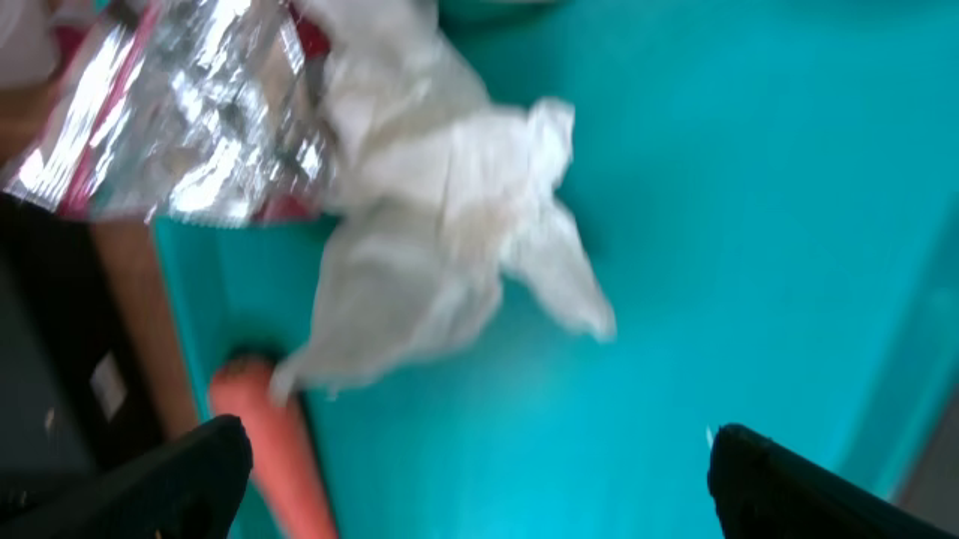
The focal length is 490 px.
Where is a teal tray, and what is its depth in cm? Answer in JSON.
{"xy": [757, 193], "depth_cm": 17.4}
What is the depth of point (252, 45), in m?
0.127
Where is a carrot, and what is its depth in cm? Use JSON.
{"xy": [285, 464], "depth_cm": 20.9}
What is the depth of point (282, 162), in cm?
15.0
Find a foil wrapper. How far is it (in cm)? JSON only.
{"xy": [188, 136], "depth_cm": 14.4}
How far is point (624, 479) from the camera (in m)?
0.233
